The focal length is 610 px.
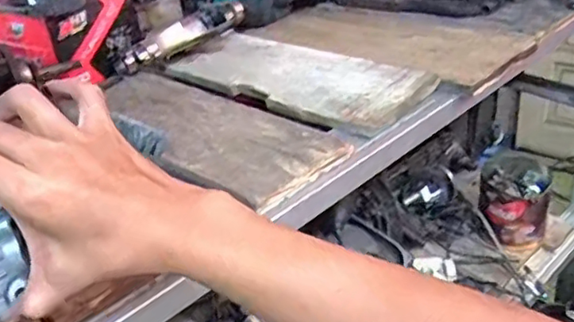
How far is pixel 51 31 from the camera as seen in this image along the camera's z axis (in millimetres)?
814

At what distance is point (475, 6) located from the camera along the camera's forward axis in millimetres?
933

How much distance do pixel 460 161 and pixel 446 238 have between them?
312mm

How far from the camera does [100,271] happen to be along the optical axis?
349 millimetres

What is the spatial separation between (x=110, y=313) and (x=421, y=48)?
0.53 meters

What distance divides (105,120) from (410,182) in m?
1.07

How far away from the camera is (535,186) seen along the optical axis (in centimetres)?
128.6

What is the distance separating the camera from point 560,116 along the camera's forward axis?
7.163 ft

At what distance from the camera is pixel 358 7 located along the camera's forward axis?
1.04 metres

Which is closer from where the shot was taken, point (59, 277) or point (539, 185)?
point (59, 277)

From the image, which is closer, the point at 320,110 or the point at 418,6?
the point at 320,110

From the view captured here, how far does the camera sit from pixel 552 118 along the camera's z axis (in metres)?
2.22

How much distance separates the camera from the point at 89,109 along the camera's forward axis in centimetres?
38.3

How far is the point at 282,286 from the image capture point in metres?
0.33

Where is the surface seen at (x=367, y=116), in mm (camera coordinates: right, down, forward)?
(93, -51, 694)

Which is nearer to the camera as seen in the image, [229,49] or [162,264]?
[162,264]

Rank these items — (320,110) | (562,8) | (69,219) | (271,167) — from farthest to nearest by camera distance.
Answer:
(562,8) → (320,110) → (271,167) → (69,219)

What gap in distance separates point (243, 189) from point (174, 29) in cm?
41.0

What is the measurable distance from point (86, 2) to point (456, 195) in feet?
2.83

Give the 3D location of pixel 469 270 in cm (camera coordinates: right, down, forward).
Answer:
(37.2, 22.2, 124.1)

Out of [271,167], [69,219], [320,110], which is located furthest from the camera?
[320,110]

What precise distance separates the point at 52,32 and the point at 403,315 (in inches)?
26.68

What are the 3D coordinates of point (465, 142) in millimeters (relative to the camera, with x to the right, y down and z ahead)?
(444, -46, 1508)
